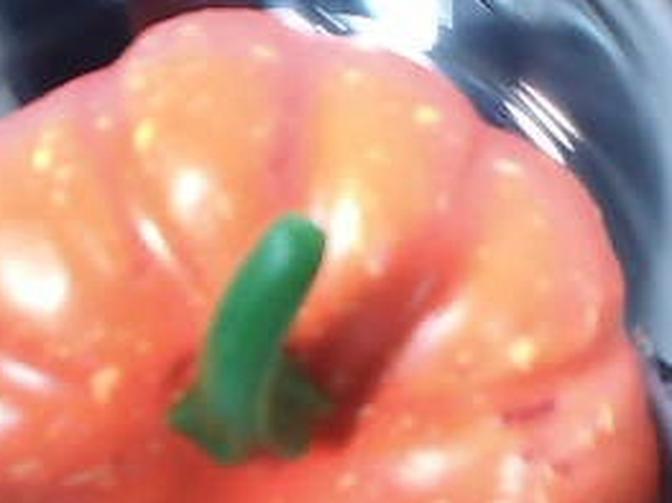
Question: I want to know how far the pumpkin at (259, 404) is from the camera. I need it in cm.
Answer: The depth is 9.7 cm.

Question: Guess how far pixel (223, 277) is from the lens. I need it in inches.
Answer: Depth: 4.1 in.

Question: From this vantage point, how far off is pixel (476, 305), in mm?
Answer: 108 mm from the camera.

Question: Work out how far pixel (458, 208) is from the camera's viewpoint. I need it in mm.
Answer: It's roughly 111 mm from the lens.

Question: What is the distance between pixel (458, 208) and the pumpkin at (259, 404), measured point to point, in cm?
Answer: 2.9 cm or so.

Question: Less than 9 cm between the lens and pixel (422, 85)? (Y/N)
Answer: N

